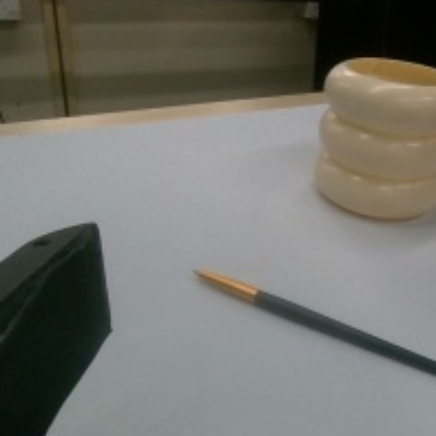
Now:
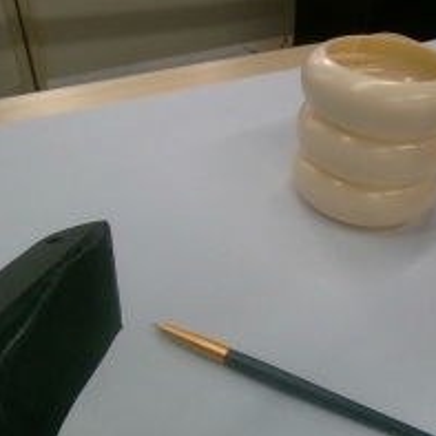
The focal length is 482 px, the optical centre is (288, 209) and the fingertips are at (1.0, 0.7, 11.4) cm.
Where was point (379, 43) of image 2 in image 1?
[392, 65]
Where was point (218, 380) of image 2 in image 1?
[248, 317]
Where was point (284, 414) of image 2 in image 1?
[306, 342]
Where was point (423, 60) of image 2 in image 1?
[429, 76]
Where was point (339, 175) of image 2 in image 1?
[357, 170]
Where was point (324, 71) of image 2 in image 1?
[344, 80]
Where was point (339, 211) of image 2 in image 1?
[356, 204]
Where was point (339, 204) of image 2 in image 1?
[357, 197]
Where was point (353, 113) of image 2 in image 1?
[370, 113]
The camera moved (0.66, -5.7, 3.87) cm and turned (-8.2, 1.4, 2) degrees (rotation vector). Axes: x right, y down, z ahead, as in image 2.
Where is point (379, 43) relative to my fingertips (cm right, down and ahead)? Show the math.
Same point in image 1: (392, 65)
Lens distortion: small
Without the rotation = (392, 65) rotated by (8.2, -1.4, -2) degrees = (379, -17)
Disparity in y = -17 - 43 = -60 px
Pixels from centre = -17 - 209 = -226 px
Depth = (focal length · move down - pixels from centre · move ahead) / disparity = (482 · (-5.7) - (-226) · 3.87) / (-60) = (-2747.4 - (-874.62)) / (-60) = -1872.78 / (-60) = 31.2 cm
Right of the camera = (x - centre x) · depth / focal length = (379 - 288) · 31.2 / 482 = 5.9 cm
Down from the camera = (y - centre y) · depth / focal length = (43 - 209) · 31.2 / 482 = -10.7 cm
Offset = (right, down, depth) - fingertips = (5.9, -10.7, 31.2) - (1.0, 0.7, 11.4) = (4.9, -11.4, 19.8) cm
Would the fingertips close on that exact spot? no
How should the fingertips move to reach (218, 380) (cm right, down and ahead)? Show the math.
Same point in image 1: (248, 317)
Lens distortion: small
Without the rotation = (248, 317) rotated by (8.2, -1.4, -2) degrees = (240, 248)
Disparity in y = 248 - 380 = -132 px
Pixels from centre = 248 - 209 = 39 px
Depth = (focal length · move down - pixels from centre · move ahead) / disparity = (482 · (-5.7) - 39 · 3.87) / (-132) = (-2747.4 - 150.93) / (-132) = -2898.33 / (-132) = 22.0 cm
Right of the camera = (x - centre x) · depth / focal length = (218 - 288) · 22.0 / 482 = -3.2 cm
Down from the camera = (y - centre y) · depth / focal length = (380 - 209) · 22.0 / 482 = 7.8 cm
Offset = (right, down, depth) - fingertips = (-3.2, 7.8, 22.0) - (1.0, 0.7, 11.4) = (-4.2, 7.1, 10.6) cm
Would the fingertips close on that exact spot? no
